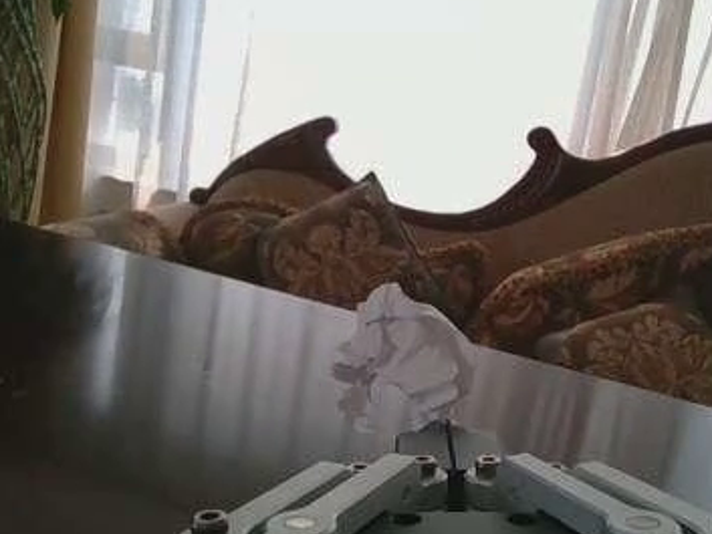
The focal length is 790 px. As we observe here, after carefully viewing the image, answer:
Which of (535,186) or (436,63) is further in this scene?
(436,63)

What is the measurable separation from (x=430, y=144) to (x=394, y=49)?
324mm

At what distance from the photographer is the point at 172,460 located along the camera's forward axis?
1.456ft

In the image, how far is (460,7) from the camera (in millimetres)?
2433

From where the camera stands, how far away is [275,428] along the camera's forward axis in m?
0.50

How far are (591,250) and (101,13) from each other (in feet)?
6.67

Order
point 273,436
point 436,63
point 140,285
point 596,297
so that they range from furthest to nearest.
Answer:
point 436,63, point 596,297, point 140,285, point 273,436

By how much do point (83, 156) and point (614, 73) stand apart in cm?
184.8

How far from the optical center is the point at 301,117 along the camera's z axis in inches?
104.41

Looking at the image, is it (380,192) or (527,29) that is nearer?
(380,192)

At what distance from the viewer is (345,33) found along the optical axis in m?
2.56

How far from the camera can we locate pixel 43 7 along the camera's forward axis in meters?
2.31

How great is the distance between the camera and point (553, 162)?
1.86 metres

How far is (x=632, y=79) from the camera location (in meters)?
2.32

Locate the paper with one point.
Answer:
(400, 349)

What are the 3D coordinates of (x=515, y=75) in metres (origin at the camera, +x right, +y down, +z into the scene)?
(0.496, -0.594, 2.415)

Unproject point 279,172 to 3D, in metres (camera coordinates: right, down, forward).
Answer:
(-0.193, -0.244, 2.049)

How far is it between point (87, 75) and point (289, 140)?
1.16m
